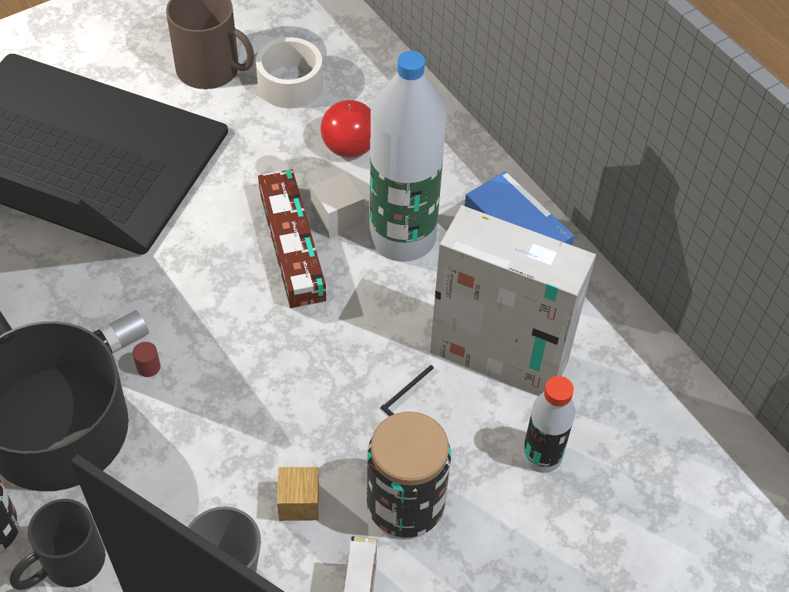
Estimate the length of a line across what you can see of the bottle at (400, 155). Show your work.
Physical span ≈ 8.6 cm
Edges: (370, 155), (442, 156)
Span in the image = √((442 - 370)² + (156 - 155)²) = 72 px
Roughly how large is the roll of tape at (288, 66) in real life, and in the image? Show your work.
Physical span ≈ 10.5 cm
Edges: (287, 37), (291, 108)
Span in the image = √((291 - 287)² + (108 - 37)²) = 71 px
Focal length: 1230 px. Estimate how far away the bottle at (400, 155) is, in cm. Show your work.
Depth = focal length · physical span / span in the image = 1230 · 8.6 / 72 = 146.9 cm
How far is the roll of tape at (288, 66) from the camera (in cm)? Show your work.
Depth = focal length · physical span / span in the image = 1230 · 10.5 / 71 = 181.9 cm
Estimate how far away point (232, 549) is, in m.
1.339
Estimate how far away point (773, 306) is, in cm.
133.6
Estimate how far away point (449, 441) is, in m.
1.436
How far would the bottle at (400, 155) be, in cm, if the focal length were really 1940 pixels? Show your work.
Depth = focal length · physical span / span in the image = 1940 · 8.6 / 72 = 231.7 cm
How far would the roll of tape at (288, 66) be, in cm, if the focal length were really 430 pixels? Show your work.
Depth = focal length · physical span / span in the image = 430 · 10.5 / 71 = 63.6 cm
